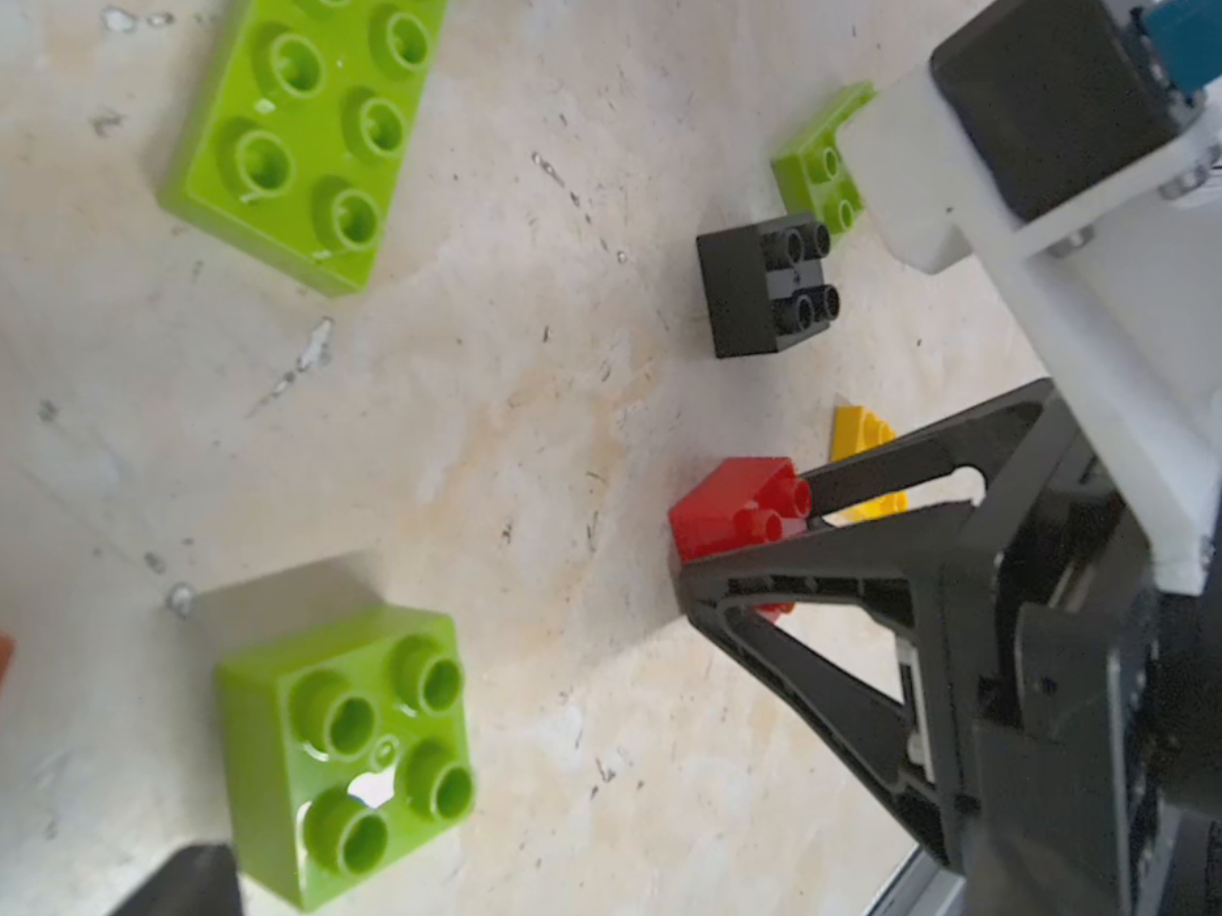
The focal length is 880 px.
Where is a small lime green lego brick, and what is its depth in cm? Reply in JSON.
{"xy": [350, 779], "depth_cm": 12.6}
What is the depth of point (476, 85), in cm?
17.6
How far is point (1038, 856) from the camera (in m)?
0.09
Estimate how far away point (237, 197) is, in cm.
12.7
